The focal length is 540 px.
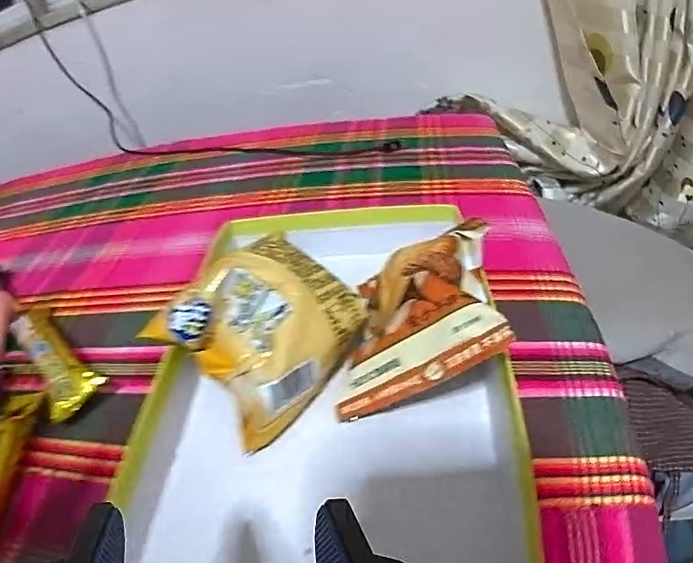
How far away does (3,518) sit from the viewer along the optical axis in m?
0.203

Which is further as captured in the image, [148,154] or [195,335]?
[148,154]

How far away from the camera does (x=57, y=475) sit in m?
0.227

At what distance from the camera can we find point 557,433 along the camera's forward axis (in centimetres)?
22.8

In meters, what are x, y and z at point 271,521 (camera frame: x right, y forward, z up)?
(-0.028, 0.199, -0.096)

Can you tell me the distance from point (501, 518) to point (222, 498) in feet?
0.384

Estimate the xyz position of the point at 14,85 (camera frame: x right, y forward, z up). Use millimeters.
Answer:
(-539, 757, 368)

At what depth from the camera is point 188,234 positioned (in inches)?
16.64

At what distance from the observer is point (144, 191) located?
1.711ft

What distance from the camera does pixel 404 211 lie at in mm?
339

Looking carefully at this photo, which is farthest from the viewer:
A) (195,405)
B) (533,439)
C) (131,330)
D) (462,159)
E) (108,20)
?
(108,20)

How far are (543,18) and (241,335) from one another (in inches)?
26.73

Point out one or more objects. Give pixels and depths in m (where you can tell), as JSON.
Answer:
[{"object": "cable", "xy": [113, 123]}, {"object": "orange snack bag", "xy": [428, 324], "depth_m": 0.217}, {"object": "yellow chip bag", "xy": [272, 331], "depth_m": 0.235}]

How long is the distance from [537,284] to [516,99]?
0.519m

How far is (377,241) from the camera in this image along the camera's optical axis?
1.105ft

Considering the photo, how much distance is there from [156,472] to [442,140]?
0.441 meters

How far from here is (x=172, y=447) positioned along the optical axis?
0.745 feet

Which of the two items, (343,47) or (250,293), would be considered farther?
(343,47)
